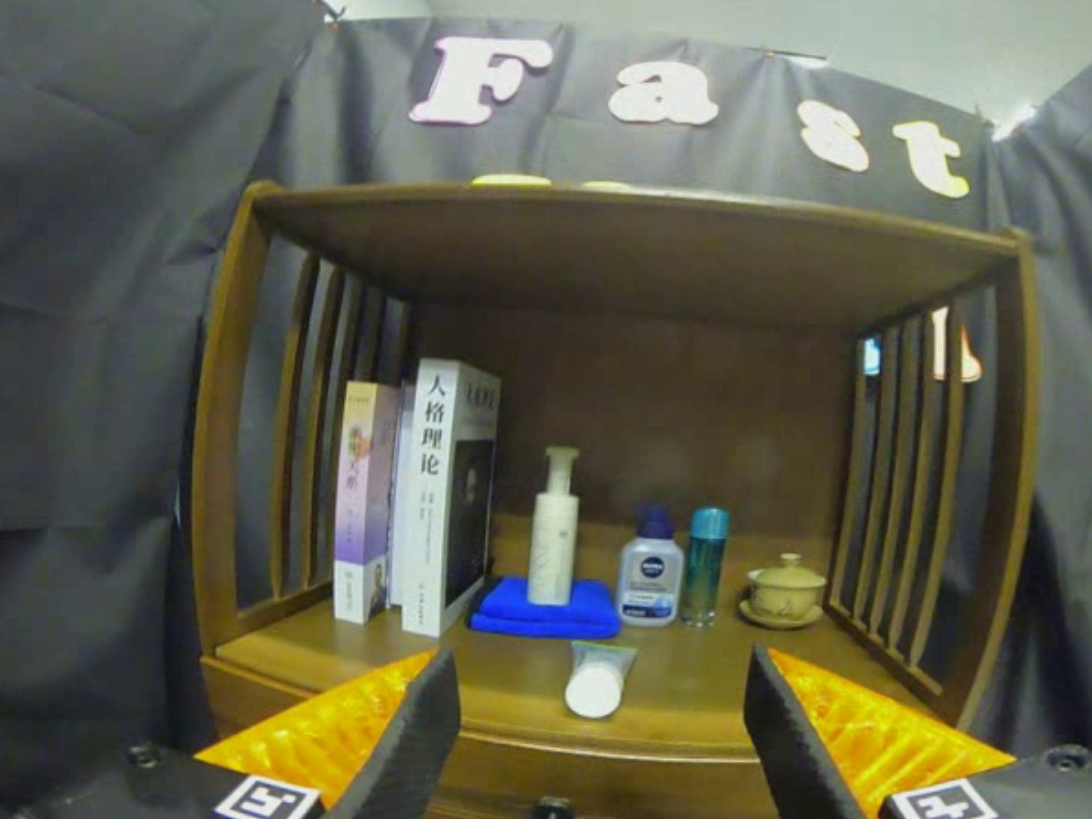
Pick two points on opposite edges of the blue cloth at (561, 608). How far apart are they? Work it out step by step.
True size ≈ 12.3 cm
Opposite edges: (479, 604), (615, 611)
Size in pixels = √((615 - 479)² + (611 - 604)²) = 136 px
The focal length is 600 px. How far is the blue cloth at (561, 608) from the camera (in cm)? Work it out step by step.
Distance from the camera = focal length · true size / size in pixels = 600 · 12.3 / 136 = 54.3 cm
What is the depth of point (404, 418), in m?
0.520
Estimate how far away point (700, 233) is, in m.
0.396
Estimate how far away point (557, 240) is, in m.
0.439
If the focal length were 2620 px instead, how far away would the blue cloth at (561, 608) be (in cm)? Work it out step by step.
Distance from the camera = focal length · true size / size in pixels = 2620 · 12.3 / 136 = 237.0 cm
